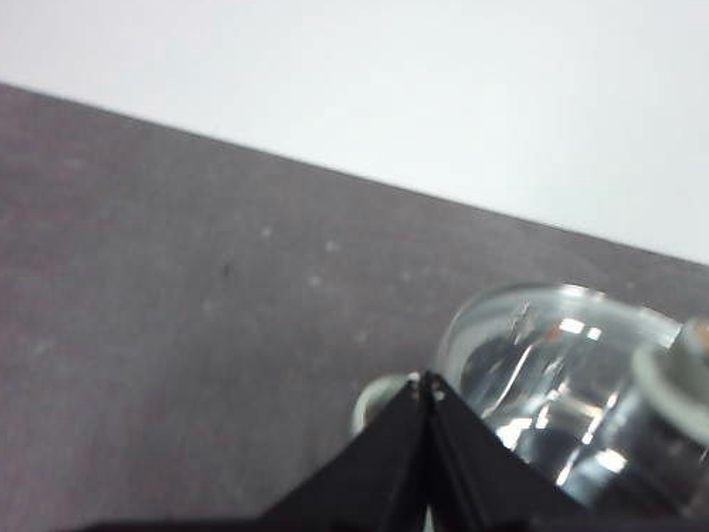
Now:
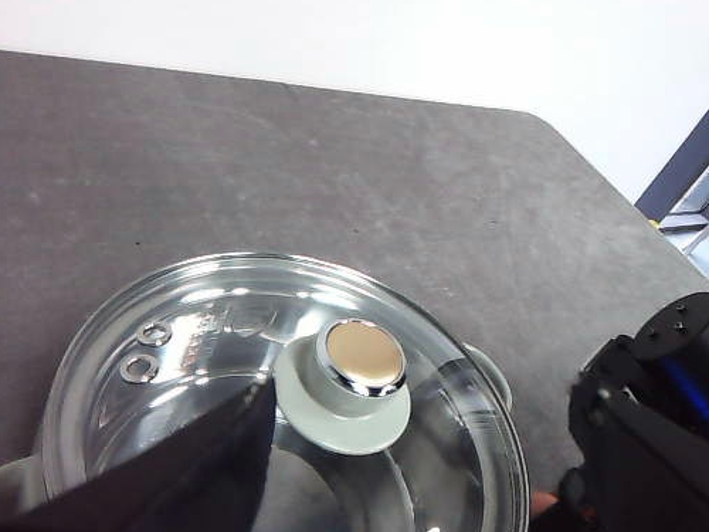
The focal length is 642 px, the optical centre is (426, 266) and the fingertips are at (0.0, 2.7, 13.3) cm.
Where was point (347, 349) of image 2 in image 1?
out of view
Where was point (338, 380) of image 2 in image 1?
[704, 366]
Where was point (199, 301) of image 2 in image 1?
[561, 330]
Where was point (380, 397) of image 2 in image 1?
out of view
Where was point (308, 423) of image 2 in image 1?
[669, 406]
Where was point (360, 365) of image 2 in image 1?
out of view
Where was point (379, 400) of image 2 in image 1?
out of view
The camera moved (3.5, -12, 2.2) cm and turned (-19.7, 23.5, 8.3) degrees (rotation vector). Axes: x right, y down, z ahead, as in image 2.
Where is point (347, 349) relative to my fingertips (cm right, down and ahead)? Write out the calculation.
Match in image 1: out of view, so can't triangulate
Depth ≈ 29.3 cm
Right of the camera = (x − centre x) × depth / focal length = (347 − 426) × 29.3 / 642 = -3.6 cm
Down from the camera = (y − centre y) × depth / focal length = (349 − 266) × 29.3 / 642 = 3.8 cm
From the fingertips = (right, down, depth) − fingertips = (-3.6, 3.8, 29.3) − (0.0, 2.7, 13.3) = (-3.6, 1.1, 16.0) cm
Is that point where the fingertips would close? no
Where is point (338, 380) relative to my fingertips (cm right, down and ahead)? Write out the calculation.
Match in image 1: (704, 366)
Lens distortion: small
With the camera's turn undone = (704, 366) rotated by (19.7, -23.5, -8.3) degrees = (420, 122)
Disparity in y = 122 − 380 = -258 px
Pixels from centre = 122 − 266 = -144 px
Depth = (focal length × move down − pixels from centre × move ahead) / disparity = (642 × (-12) − (-144) × 2.2) / (-258) = (-7704 − (-316.8)) / (-258) = -7387.2 / (-258) = 28.6 cm
Right of the camera = (x − centre x) × depth / focal length = (338 − 426) × 28.6 / 642 = -3.9 cm
Down from the camera = (y − centre y) × depth / focal length = (380 − 266) × 28.6 / 642 = 5.1 cm
From the fingertips = (right, down, depth) − fingertips = (-3.9, 5.1, 28.6) − (0.0, 2.7, 13.3) = (-3.9, 2.4, 15.3) cm
Is that point where the fingertips would close? no
